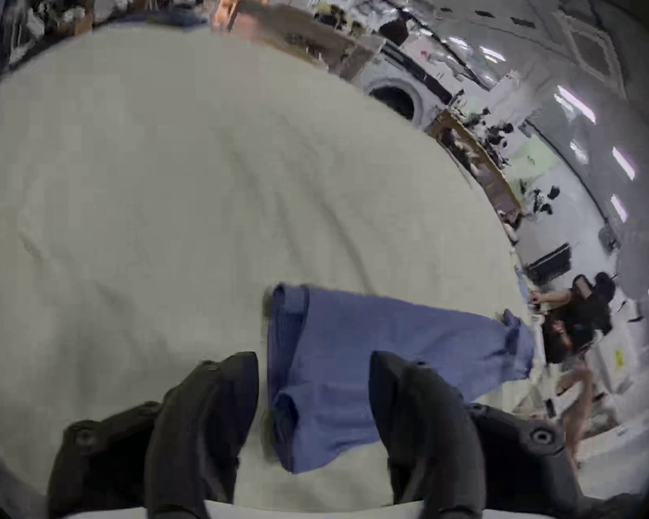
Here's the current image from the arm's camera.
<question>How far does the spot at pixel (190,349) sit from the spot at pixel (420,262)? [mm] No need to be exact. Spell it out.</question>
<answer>Two hundred seventy-five millimetres.</answer>
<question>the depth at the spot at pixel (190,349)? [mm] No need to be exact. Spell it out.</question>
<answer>One hundred eleven millimetres.</answer>
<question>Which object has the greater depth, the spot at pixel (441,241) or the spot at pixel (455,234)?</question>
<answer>The spot at pixel (455,234).</answer>
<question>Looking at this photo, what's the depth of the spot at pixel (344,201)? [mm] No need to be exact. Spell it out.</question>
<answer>Two hundred fifty millimetres.</answer>
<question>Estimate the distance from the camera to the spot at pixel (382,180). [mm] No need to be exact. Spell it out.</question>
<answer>Three hundred twenty-nine millimetres.</answer>
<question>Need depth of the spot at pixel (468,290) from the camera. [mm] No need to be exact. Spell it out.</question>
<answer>Three hundred forty-seven millimetres.</answer>
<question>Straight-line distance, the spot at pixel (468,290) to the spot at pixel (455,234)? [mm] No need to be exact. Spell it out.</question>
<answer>One hundred twenty-eight millimetres.</answer>
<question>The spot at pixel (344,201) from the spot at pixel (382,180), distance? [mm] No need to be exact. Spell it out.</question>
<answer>One hundred seventeen millimetres.</answer>
